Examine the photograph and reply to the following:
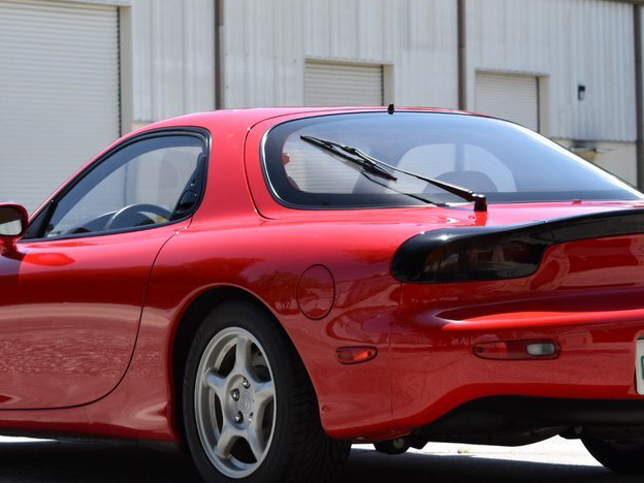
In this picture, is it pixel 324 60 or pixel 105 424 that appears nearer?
pixel 105 424

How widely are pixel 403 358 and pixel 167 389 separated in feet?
3.67

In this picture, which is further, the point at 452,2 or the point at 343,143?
the point at 452,2

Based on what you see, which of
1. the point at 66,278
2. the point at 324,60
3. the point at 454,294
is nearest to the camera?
the point at 454,294

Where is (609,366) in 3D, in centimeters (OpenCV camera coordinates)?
(92, 40, 641)

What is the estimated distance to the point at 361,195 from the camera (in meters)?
6.92

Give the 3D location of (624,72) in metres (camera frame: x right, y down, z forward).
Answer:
(7.58, -4.22, 49.75)

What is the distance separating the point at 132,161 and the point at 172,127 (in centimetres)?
28

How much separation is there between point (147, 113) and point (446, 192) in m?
31.4

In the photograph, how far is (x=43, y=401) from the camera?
25.3ft

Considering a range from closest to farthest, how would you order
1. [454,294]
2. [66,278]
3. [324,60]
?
1. [454,294]
2. [66,278]
3. [324,60]

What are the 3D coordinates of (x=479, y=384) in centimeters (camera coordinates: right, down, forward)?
(49, 45, 626)

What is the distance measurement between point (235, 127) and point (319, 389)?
134 centimetres

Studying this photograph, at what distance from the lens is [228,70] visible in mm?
39803

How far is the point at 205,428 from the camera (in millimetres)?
6987

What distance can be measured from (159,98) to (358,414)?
3226 centimetres

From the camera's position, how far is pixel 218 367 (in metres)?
6.92

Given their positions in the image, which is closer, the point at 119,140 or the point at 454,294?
the point at 454,294

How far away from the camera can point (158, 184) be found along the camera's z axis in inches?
301

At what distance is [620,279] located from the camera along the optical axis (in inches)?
258

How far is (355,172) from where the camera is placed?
7039mm

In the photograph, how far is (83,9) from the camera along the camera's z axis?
3722 centimetres

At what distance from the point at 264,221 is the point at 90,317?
91 cm
